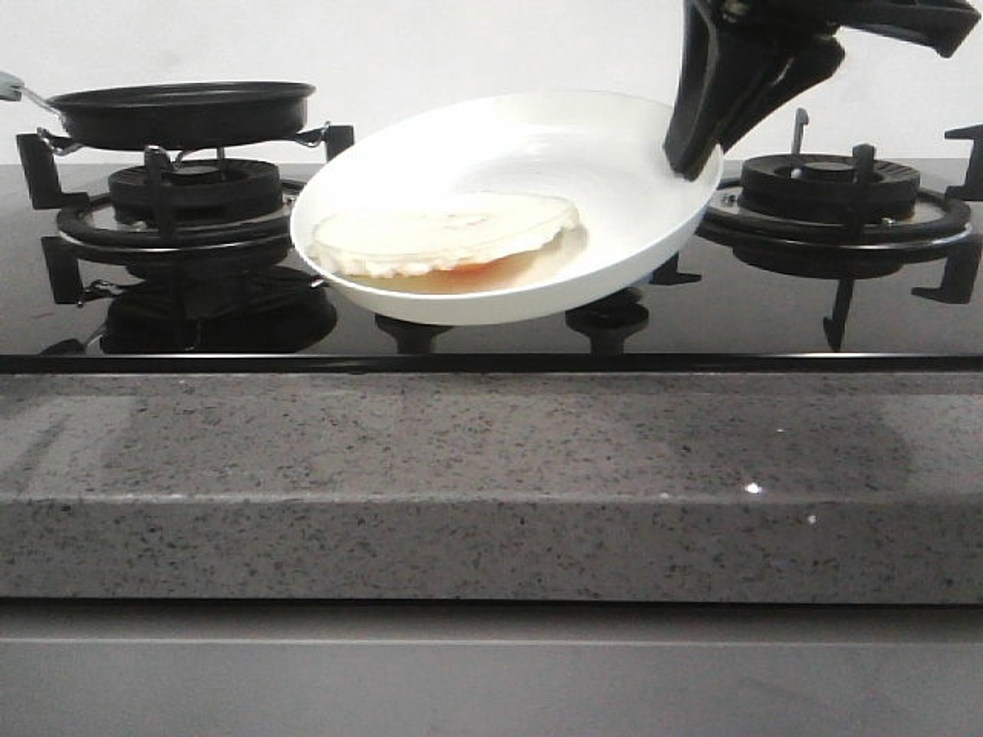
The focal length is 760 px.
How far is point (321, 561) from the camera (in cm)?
24.0
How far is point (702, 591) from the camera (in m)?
0.243
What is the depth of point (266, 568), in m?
0.242
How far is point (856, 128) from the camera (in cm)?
76.5
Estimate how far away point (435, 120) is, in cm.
39.6
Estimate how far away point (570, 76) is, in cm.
75.1
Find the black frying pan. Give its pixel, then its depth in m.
(149, 115), 0.430 m
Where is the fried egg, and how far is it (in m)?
(504, 237), 0.267 m
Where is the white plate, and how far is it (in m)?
(510, 204), 0.551 m
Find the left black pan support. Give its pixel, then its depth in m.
(97, 240), 0.457 m
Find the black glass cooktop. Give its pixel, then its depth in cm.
(710, 318), 48.8 cm
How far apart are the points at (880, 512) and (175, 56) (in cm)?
76.8
